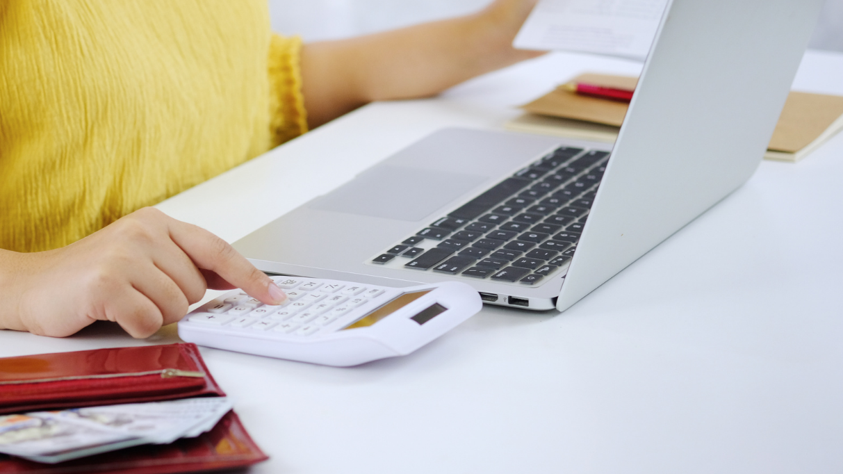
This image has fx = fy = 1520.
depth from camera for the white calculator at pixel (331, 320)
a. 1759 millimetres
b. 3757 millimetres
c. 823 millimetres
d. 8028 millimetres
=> c.
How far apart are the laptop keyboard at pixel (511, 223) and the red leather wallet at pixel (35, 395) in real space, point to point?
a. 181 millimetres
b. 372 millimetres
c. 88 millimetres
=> b.
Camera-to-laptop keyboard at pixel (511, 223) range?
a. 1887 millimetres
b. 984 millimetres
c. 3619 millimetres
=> b.
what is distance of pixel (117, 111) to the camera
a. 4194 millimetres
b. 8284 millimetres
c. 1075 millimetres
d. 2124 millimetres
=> c.
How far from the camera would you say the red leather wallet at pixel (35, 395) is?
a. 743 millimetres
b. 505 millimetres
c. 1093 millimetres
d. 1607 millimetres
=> a.
